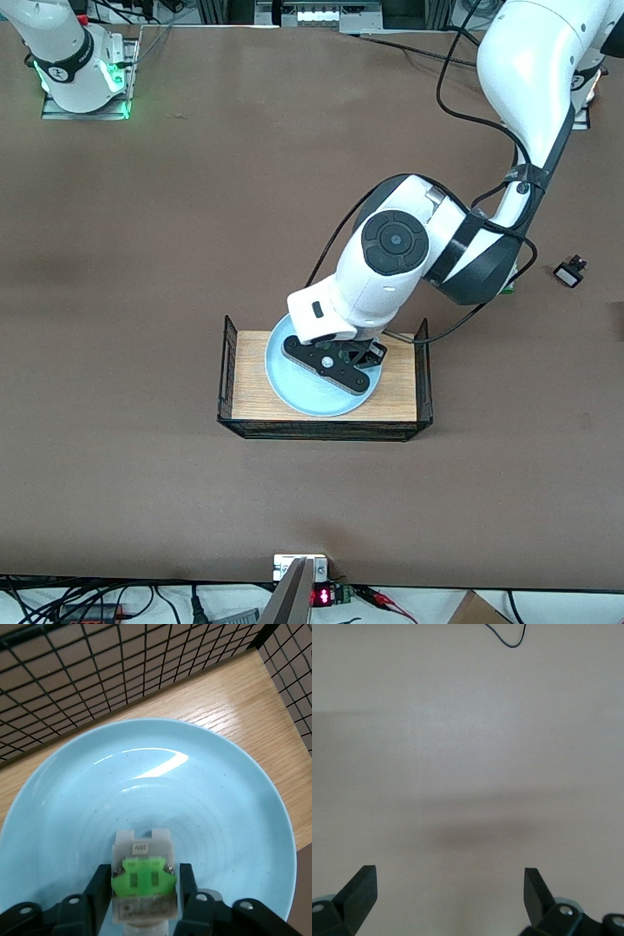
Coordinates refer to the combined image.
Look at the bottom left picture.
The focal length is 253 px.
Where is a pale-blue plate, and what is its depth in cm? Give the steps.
Location: (147, 786)
Opposite edges: (8, 813), (290, 821)
Size in the image = √((290 - 8)² + (821 - 813)²) = 282 px
Actual size ≈ 17.4 cm
Distance = focal length × actual size / size in the image = 253 × 17.4 / 282 = 15.6 cm
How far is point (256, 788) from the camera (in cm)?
17.1
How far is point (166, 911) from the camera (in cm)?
13.2
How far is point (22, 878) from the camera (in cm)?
15.2
